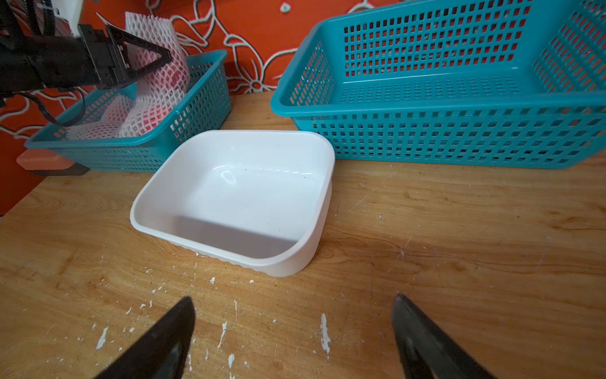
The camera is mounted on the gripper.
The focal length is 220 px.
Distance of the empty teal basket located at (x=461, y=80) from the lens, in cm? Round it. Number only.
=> 37
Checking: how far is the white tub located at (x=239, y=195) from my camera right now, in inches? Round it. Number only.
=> 13
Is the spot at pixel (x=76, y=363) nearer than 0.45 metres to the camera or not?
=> yes
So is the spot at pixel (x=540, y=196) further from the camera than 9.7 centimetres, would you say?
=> yes
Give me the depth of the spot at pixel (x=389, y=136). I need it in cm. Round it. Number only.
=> 25
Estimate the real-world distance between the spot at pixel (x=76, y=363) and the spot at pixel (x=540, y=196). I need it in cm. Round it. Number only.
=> 52
